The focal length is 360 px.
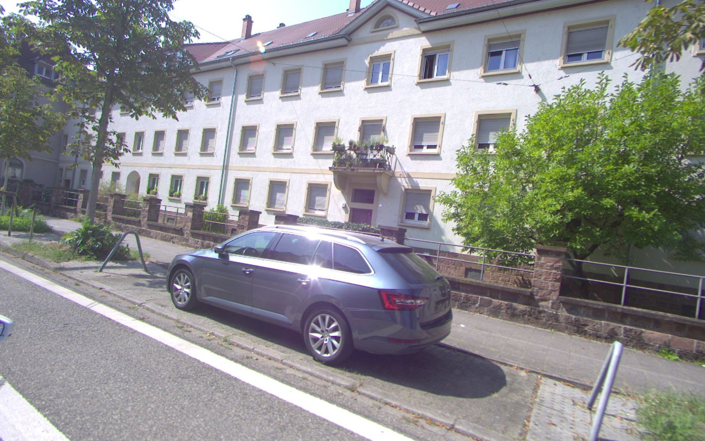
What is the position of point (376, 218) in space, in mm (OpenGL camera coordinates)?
(993, 493, -16192)

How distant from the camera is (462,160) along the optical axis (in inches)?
470

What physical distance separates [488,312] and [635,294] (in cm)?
689

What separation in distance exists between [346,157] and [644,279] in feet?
39.2

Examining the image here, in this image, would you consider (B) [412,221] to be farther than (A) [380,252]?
Yes

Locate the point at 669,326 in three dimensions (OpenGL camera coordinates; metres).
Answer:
(5.50, -1.61, -6.31)

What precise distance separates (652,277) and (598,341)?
21.3 ft

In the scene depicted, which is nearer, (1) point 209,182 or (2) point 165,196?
(1) point 209,182

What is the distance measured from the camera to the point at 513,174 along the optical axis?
10.9 meters

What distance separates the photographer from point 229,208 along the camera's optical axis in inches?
836

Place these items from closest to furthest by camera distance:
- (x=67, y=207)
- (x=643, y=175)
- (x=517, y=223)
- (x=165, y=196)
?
(x=643, y=175), (x=517, y=223), (x=67, y=207), (x=165, y=196)

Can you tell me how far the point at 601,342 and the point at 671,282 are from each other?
6.61 m

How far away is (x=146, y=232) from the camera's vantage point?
1476 centimetres

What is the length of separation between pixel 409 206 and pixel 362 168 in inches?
101

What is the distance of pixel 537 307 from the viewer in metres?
7.33

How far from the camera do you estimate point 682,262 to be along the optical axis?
10685 millimetres

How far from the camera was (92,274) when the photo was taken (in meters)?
7.44

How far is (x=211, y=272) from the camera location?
17.6 feet

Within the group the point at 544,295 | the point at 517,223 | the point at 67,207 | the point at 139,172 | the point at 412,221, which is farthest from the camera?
the point at 139,172

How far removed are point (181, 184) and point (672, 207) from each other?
24231 millimetres

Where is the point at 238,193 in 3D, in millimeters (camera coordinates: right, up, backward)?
(-6763, 2052, -21176)

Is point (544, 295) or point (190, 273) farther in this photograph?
point (544, 295)

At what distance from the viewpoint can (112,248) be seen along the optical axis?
9.01 meters
